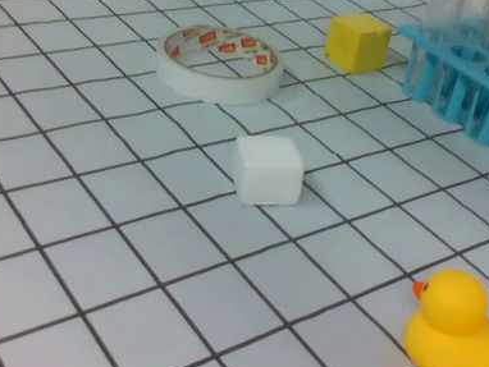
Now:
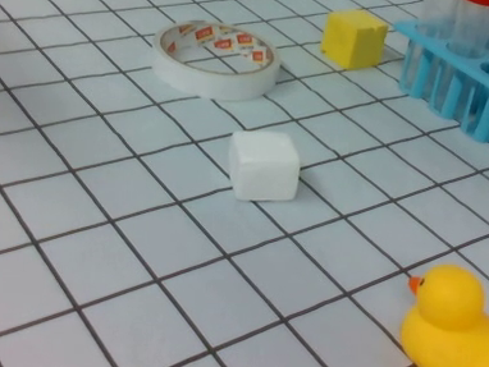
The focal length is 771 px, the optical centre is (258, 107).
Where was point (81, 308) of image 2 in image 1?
[85, 313]
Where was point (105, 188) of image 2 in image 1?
[110, 193]
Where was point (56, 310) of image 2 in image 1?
[61, 315]
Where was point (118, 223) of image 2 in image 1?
[122, 228]
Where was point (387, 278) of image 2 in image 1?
[391, 282]
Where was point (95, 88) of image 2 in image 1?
[99, 93]
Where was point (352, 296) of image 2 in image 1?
[356, 300]
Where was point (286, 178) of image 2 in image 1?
[289, 182]
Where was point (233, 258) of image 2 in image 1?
[237, 263]
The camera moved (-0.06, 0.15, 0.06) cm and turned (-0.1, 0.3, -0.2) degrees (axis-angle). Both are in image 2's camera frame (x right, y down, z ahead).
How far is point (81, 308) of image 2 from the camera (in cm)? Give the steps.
Same point in image 1: (85, 313)
Lens distortion: small
Without the rotation = (85, 313) rotated by (0.1, -0.3, 0.2) degrees = (80, 311)
Parallax in y = 311 - 308 = 3 px, too small to triangulate
Estimated depth ≈ 33.9 cm
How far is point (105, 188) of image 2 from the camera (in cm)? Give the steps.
Same point in image 1: (110, 193)
Lens distortion: small
Without the rotation = (110, 193) rotated by (0.1, -0.3, 0.2) degrees = (106, 191)
Parallax in y = 191 - 188 = 3 px, too small to triangulate
Estimated depth ≈ 42.0 cm
